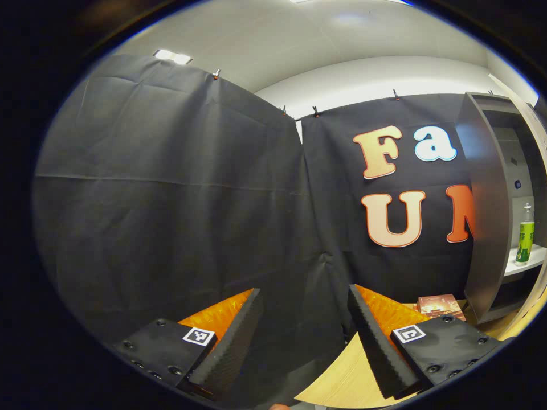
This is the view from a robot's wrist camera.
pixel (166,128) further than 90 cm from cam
No

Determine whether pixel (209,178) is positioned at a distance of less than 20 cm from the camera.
No

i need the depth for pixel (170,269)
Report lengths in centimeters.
37.8 cm

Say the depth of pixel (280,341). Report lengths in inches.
23.1 in

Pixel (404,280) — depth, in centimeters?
70.1 cm

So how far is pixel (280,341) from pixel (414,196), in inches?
39.3 in

